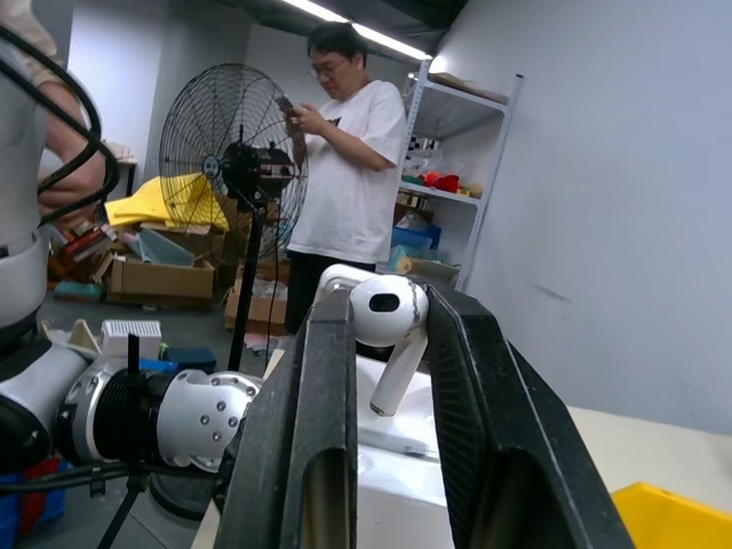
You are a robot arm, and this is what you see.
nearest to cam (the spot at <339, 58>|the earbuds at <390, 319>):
the earbuds at <390, 319>
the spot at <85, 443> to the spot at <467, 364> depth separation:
8 inches
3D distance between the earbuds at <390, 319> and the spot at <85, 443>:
10 inches
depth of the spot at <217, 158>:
47 inches
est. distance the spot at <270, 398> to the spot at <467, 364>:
1 inch
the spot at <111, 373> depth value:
11 inches
